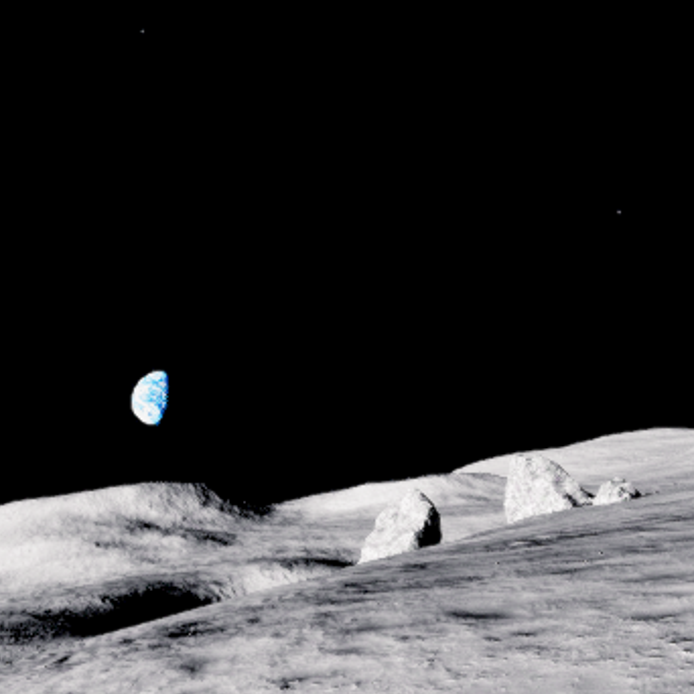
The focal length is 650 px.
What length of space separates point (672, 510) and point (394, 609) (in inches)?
476

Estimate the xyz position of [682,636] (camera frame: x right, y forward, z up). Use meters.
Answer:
(3.21, 6.41, -2.84)

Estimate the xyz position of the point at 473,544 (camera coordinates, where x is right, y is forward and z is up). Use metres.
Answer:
(4.26, 22.43, -6.97)

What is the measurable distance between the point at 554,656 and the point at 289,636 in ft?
15.4

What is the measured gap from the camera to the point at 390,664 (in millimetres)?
7253

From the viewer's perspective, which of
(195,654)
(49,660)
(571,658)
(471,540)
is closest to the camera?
(571,658)

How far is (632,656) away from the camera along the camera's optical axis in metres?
6.08

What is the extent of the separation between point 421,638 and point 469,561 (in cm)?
798

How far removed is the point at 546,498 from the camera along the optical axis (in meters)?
53.3

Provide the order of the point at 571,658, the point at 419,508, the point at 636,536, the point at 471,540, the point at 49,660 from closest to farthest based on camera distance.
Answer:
the point at 571,658 → the point at 636,536 → the point at 49,660 → the point at 471,540 → the point at 419,508

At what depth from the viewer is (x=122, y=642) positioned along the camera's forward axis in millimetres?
15134

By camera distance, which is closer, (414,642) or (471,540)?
(414,642)

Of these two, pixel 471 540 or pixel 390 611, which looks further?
pixel 471 540

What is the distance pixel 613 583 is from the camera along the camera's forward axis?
9364 mm

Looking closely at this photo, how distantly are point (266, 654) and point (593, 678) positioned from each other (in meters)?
4.81

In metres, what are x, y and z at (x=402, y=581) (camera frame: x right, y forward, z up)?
(1.16, 14.15, -5.24)

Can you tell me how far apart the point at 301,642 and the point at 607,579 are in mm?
4593

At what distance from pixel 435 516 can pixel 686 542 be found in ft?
140

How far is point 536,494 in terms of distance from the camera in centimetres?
5382

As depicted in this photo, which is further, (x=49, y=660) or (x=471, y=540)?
(x=471, y=540)

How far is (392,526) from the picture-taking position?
5339cm

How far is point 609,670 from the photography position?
19.0 ft

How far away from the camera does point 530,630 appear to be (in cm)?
764
